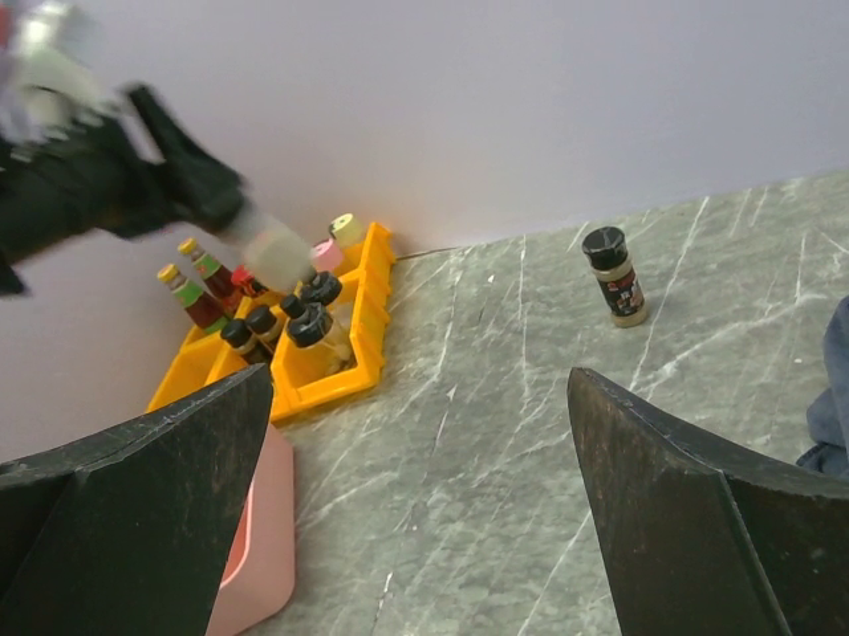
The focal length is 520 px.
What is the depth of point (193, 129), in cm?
84.8
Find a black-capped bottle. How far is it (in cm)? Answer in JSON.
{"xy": [236, 334], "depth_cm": 73.9}
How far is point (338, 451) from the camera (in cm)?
61.9
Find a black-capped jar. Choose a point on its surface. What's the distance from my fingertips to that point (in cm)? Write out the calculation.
Where the fingertips would meet: at (415, 380), depth ≈ 14.9 cm
Black-capped jar: at (605, 248), depth ≈ 49.1 cm
Forward = object depth - fingertip depth = 49.1 - 14.9 = 34.2 cm
Right of the fingertips ≈ 16.6 cm
Down from the fingertips ≈ -8.2 cm
Total distance = sqrt(forward^2 + right^2 + down^2) = sqrt(34.2^2 + 16.6^2 + (-8.2)^2) = 38.9 cm
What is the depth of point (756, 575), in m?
0.061
